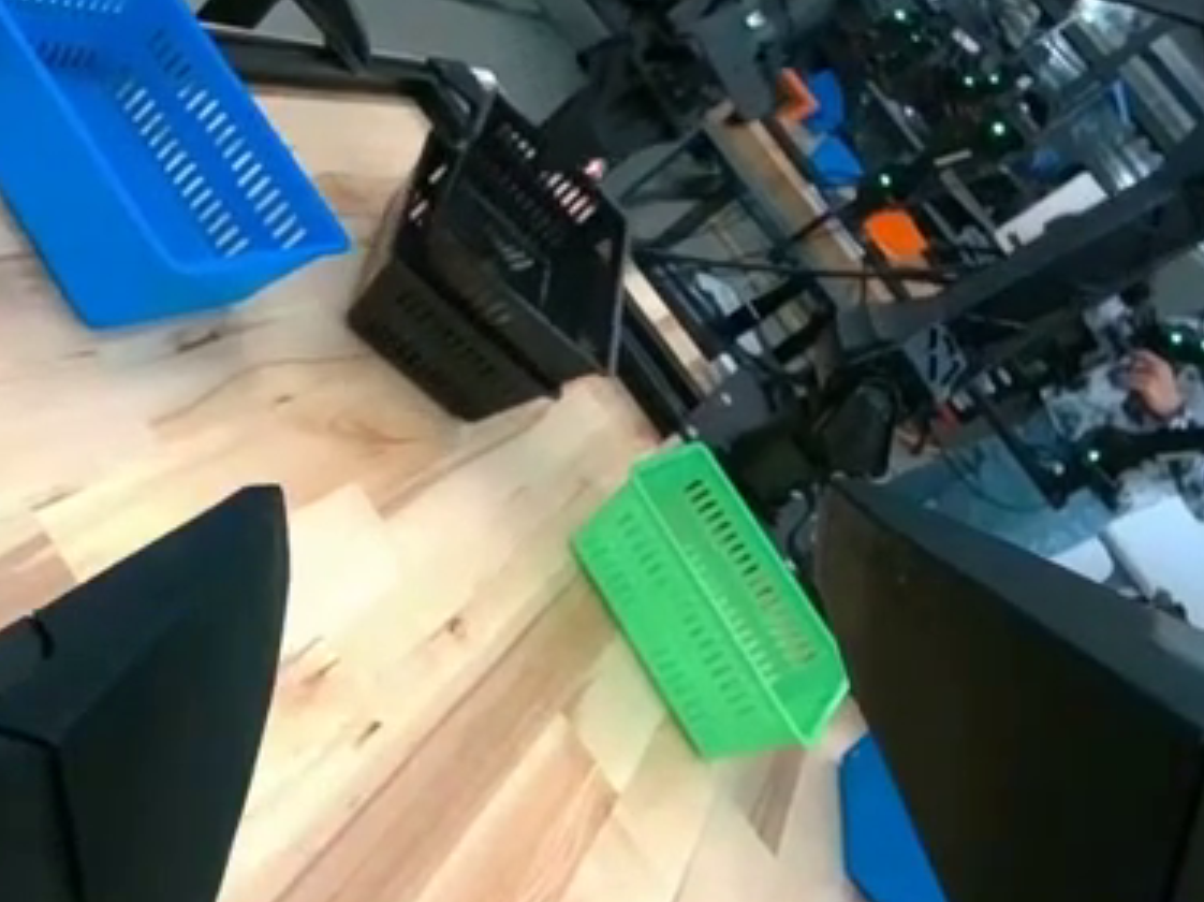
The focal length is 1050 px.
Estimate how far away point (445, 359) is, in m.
0.497
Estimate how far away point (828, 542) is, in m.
0.104
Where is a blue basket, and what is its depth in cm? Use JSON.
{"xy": [30, 75], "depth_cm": 36.0}
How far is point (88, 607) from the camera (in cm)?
7.6
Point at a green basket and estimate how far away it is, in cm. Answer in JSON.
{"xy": [722, 626], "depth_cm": 50.2}
